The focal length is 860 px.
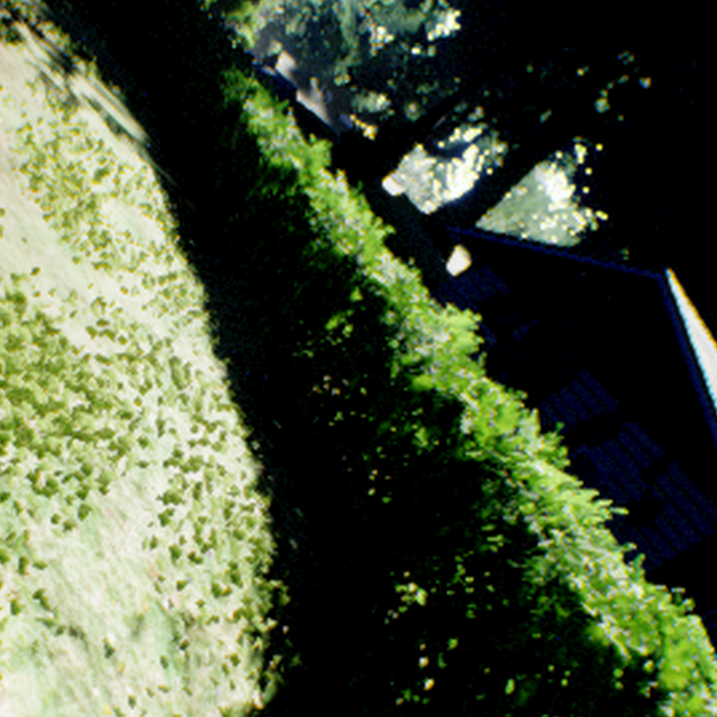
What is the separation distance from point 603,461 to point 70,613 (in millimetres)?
14172

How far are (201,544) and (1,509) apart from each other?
7.23ft

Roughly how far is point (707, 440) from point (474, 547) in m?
9.74

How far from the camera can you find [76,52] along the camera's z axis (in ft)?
59.1

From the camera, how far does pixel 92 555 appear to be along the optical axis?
5582 mm

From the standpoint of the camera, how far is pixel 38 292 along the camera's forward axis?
287 inches

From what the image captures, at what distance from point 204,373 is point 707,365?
1158 cm

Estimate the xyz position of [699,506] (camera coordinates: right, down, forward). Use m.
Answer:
(5.63, 2.68, 16.19)

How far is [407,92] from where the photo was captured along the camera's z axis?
79669mm

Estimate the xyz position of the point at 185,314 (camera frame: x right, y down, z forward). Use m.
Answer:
(-2.28, -0.56, 11.11)

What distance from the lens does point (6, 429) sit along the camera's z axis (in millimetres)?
5434

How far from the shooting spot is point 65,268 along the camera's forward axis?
845 cm

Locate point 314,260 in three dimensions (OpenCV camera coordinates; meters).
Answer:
(-0.76, -1.40, 13.34)

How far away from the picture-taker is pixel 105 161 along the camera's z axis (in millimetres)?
13362

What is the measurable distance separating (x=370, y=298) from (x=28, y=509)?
775 centimetres

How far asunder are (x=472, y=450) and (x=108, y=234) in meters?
5.11

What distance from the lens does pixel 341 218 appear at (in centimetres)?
1433

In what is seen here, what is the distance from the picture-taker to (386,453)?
34.6ft
